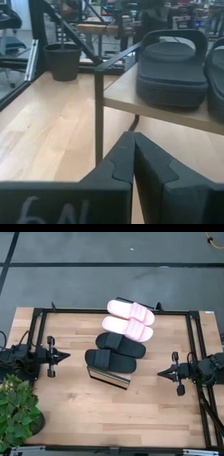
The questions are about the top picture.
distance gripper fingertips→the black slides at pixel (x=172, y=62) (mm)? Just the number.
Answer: 187
